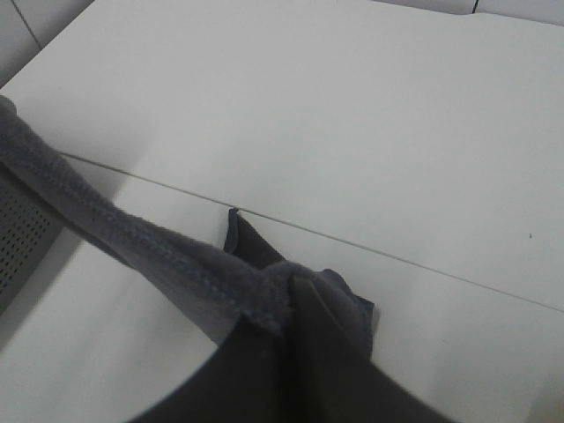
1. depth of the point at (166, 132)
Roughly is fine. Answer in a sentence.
The point at (166, 132) sits 71cm from the camera.
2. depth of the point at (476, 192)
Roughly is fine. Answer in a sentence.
The point at (476, 192) sits 64cm from the camera.
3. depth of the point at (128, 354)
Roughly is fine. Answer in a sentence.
The point at (128, 354) sits 53cm from the camera.
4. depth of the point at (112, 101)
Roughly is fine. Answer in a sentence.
The point at (112, 101) sits 76cm from the camera.
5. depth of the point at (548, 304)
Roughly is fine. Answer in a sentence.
The point at (548, 304) sits 55cm from the camera.
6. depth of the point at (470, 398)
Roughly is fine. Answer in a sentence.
The point at (470, 398) sits 49cm from the camera.
